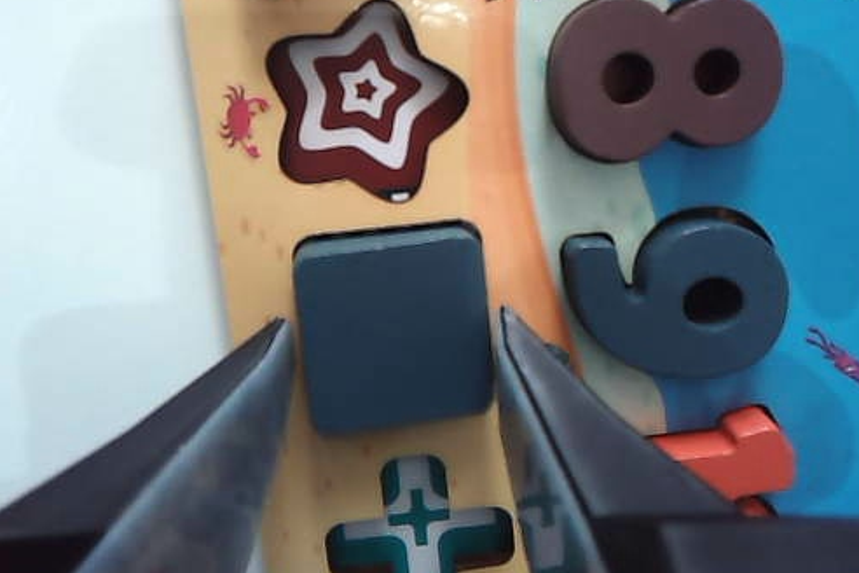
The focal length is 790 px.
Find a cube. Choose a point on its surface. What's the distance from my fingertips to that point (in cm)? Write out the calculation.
Where the fingertips would meet: pixel (365, 503), depth ≈ 9.6 cm
Cube: pixel (393, 327), depth ≈ 12.7 cm
Ahead = object depth - fingertip depth = 12.7 - 9.6 = 3.1 cm
Right of the fingertips ≈ 0.2 cm
Down from the fingertips ≈ -1.6 cm
Distance = sqrt(ahead^2 + right^2 + down^2) = sqrt(3.1^2 + 0.2^2 + (-1.6)^2) = 3.5 cm
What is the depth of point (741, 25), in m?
0.130
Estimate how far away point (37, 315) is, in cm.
13.6
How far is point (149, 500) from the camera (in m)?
0.076
